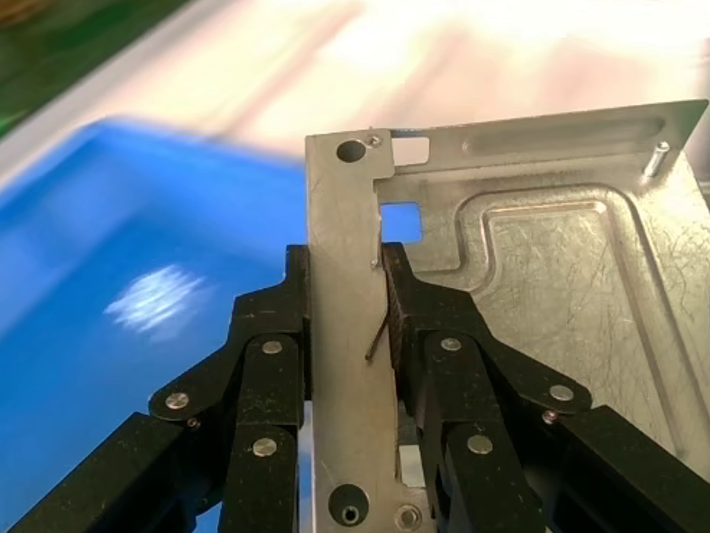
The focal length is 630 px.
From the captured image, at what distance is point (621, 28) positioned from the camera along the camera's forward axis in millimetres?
568

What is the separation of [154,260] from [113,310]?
0.044 metres

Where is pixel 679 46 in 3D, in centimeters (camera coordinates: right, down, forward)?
(26.9, -18.4, 54.1)

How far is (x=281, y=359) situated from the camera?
11.8cm

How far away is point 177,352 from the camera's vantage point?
36.7 centimetres

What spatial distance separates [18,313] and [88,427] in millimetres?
103

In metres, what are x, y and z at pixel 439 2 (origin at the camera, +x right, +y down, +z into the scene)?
(0.083, -0.264, 0.627)

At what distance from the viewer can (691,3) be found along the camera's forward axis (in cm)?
56.5

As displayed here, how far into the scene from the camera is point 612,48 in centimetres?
55.3

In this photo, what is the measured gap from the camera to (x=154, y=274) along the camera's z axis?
0.403 metres

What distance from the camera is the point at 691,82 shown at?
0.506 meters

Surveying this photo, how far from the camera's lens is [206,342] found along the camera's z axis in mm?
370

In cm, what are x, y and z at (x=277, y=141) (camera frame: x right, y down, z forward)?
(-6.6, -10.4, 52.0)

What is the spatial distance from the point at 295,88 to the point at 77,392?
0.335 meters

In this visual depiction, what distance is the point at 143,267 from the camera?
1.336 feet

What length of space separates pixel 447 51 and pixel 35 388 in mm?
445
